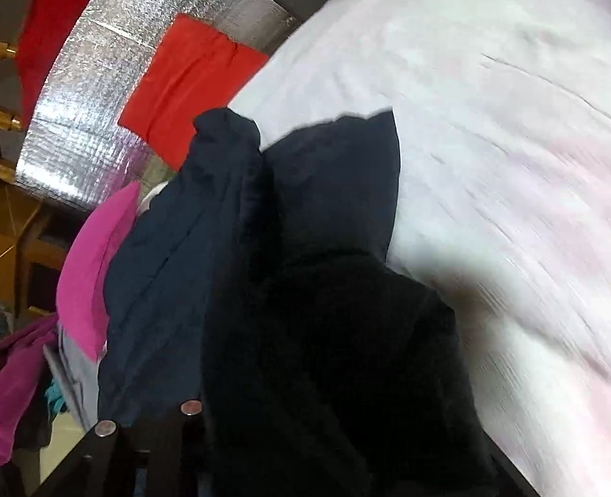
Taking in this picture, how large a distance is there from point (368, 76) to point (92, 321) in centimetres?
63.4

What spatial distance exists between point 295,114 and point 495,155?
24.6cm

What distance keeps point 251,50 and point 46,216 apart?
0.909 m

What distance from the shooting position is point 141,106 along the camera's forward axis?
0.701 metres

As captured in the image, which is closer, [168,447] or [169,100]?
[168,447]

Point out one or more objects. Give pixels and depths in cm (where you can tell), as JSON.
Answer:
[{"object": "navy garment", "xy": [183, 273]}, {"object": "bedspread", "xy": [517, 177], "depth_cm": 11.7}]

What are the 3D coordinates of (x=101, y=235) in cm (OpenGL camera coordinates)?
(-42.2, 3.6, -50.6)

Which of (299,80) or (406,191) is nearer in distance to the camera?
(406,191)

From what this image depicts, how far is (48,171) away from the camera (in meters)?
0.714

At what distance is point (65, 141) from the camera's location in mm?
691

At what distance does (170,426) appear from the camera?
66 millimetres

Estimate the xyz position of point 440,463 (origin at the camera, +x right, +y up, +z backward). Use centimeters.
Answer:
(3.6, -5.3, -5.4)

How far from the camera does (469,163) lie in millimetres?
142

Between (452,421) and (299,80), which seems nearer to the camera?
(452,421)

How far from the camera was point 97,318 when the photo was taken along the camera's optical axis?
48.6cm

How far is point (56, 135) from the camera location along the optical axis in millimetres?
661

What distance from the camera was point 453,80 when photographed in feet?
0.560
